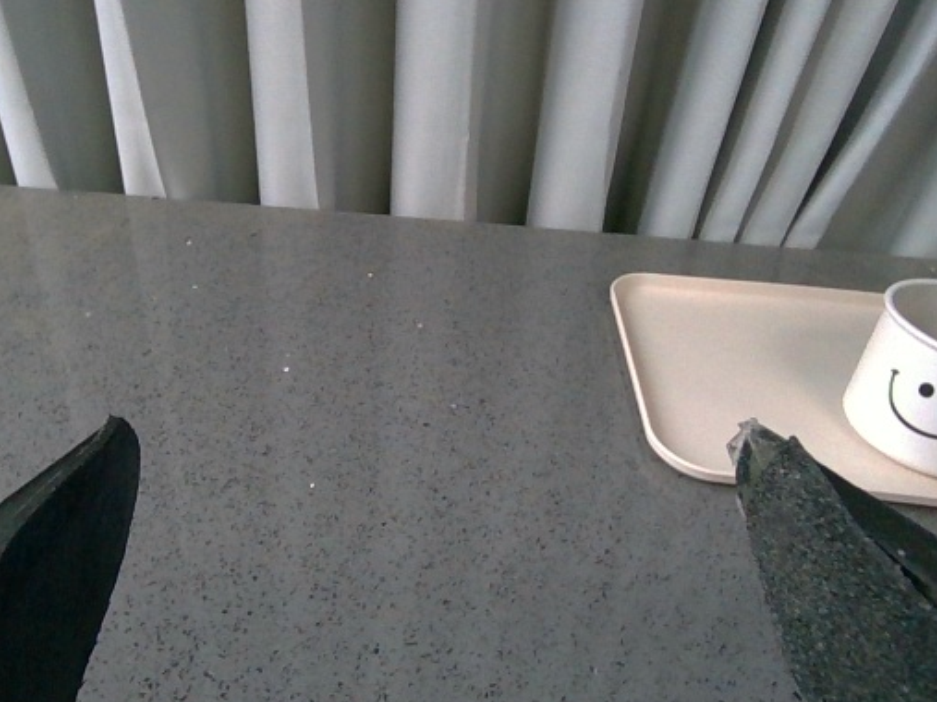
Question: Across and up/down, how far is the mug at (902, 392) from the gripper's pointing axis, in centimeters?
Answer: 30.0 cm to the right, 18.9 cm down

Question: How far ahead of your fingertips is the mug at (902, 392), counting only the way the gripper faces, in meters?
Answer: About 0.256 m

